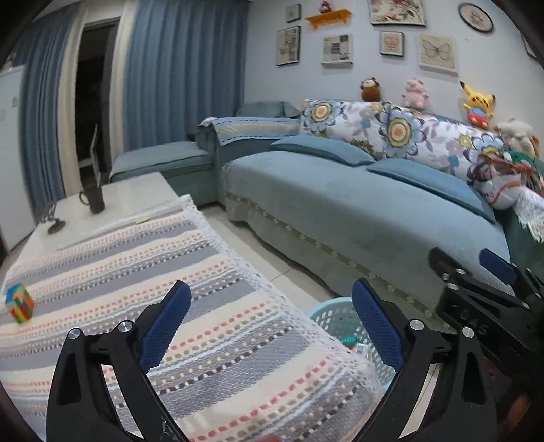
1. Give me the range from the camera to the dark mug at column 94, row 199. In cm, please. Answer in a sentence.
The dark mug at column 94, row 199 has a depth from the camera of 54.3 cm.
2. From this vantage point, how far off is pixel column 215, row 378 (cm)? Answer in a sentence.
The camera is separated from pixel column 215, row 378 by 18.4 cm.
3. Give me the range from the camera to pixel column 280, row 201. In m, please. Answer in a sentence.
From where the picture was taken, pixel column 280, row 201 is about 0.913 m away.
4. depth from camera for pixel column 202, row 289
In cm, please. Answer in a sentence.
In this image, the depth of pixel column 202, row 289 is roughly 31.6 cm.
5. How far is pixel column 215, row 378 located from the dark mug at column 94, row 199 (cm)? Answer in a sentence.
The vector from pixel column 215, row 378 to the dark mug at column 94, row 199 has a length of 72.9 cm.
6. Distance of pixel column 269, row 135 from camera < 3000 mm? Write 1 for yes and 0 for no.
1
